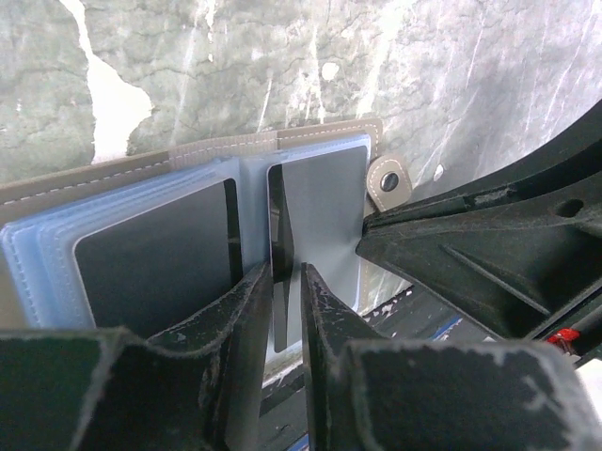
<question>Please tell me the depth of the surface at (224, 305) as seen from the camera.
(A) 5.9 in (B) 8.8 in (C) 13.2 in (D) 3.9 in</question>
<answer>(D)</answer>
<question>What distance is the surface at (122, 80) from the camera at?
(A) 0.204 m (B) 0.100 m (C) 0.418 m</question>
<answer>(B)</answer>
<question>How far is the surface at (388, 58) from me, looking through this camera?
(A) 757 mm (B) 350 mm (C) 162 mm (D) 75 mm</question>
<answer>(C)</answer>
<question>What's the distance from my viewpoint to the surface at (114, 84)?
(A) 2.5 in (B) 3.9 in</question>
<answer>(B)</answer>
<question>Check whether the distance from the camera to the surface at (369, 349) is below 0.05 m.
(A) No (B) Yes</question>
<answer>(B)</answer>
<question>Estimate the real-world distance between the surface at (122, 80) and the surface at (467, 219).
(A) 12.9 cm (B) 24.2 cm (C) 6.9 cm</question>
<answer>(A)</answer>
